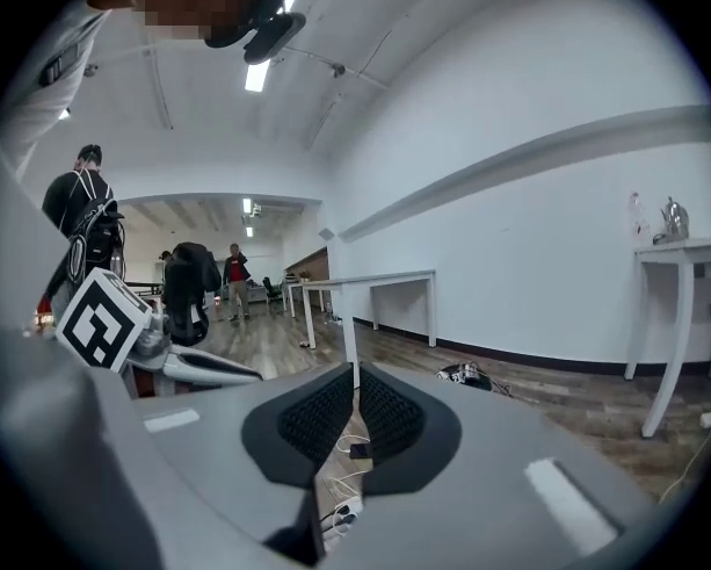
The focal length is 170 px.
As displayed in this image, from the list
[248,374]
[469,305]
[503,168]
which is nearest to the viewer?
[248,374]

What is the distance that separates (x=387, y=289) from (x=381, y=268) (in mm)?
298

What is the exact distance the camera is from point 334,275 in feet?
10.185

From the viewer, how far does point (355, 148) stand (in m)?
2.139

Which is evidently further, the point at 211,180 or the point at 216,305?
the point at 216,305

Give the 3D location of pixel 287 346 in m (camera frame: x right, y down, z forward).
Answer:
(-0.846, 0.763, 2.045)

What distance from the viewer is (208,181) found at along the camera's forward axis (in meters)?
1.898

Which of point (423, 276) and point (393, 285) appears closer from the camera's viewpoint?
point (423, 276)

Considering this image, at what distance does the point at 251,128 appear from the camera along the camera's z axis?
207.4 cm

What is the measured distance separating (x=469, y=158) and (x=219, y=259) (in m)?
6.960

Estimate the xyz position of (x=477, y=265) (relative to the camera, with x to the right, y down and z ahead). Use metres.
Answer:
(0.964, -0.151, 1.217)

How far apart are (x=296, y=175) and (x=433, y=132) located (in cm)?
229.1

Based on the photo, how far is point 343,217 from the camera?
8.594 feet

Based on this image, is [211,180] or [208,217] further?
[208,217]

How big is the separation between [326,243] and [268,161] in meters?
1.763

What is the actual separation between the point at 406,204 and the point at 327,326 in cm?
214.5

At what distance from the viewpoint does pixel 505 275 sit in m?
1.039

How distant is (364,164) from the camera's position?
6.627 feet

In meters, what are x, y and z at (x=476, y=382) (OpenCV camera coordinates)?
(0.691, 0.569, 0.823)

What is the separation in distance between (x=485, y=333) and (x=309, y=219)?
13.945 ft

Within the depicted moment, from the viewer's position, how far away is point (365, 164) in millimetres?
1997

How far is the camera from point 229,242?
17.360ft

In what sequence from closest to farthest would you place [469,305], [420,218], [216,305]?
[469,305]
[420,218]
[216,305]
